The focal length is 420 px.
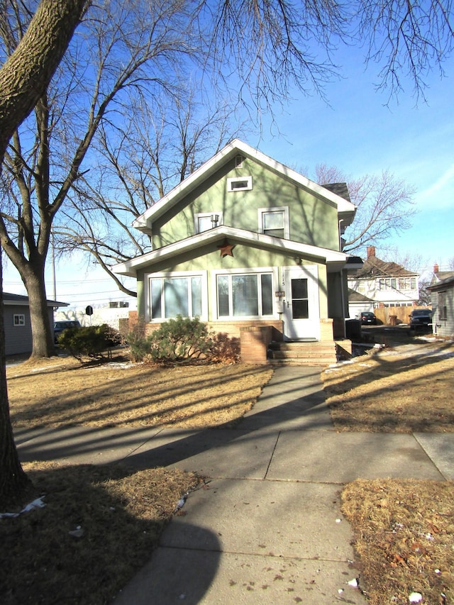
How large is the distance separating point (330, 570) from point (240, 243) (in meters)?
11.6

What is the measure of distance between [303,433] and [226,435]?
1.02 metres

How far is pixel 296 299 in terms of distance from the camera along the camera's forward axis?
13586 mm

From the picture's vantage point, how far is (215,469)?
442cm

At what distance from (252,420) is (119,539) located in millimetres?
3410

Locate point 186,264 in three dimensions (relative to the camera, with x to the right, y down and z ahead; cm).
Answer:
(-136, -126, 1400)

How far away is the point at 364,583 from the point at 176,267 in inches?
478

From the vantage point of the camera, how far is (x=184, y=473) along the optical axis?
14.0 ft

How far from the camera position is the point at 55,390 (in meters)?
9.27

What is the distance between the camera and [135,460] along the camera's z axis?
4727 millimetres

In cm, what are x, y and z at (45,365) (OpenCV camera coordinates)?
(-642, 224, 1485)

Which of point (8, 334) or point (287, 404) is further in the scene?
point (8, 334)

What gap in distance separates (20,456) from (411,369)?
867 centimetres

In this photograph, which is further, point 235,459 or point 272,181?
point 272,181

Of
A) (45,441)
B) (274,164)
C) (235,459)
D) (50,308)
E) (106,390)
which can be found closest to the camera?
(235,459)

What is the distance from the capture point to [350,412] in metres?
6.38

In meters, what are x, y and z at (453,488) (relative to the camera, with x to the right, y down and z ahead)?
(1.97, 1.61, 3.64)

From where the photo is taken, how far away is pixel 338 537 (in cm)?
305

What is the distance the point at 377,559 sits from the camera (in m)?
2.73

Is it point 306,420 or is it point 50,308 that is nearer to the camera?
point 306,420

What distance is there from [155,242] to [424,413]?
12.1 m

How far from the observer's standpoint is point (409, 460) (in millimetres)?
4414

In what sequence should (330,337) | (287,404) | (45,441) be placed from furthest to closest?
(330,337), (287,404), (45,441)
